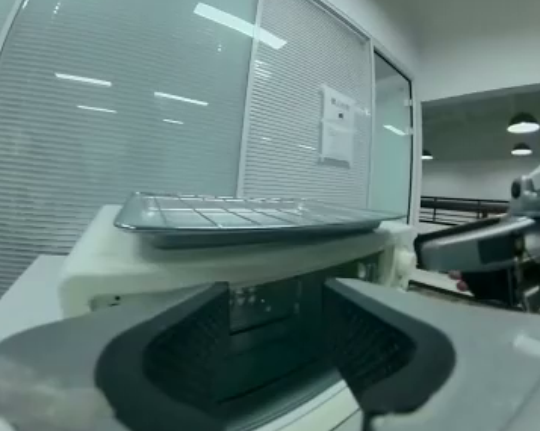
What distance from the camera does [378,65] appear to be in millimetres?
1556

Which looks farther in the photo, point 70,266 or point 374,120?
point 374,120

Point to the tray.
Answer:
(250,217)

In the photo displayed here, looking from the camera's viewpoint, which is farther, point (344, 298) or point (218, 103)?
point (218, 103)

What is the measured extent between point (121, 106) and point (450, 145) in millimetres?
5140

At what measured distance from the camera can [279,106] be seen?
106.2 centimetres

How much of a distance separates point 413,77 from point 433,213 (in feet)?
11.264

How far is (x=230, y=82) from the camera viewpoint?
2.947 feet

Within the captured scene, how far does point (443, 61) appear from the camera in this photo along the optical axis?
1.685m

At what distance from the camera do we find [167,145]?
81.4cm

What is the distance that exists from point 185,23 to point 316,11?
93.5cm

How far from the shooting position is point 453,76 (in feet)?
5.422

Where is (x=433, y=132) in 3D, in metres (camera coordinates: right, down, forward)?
(3.368, -1.555, 3.865)

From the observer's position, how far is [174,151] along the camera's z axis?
0.835 meters

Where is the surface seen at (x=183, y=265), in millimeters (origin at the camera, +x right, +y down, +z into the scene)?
(-55, 33, 143)

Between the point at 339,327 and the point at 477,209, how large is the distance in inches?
208.76

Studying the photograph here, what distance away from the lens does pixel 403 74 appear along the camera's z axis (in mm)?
1782

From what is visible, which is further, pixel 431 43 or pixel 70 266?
pixel 431 43
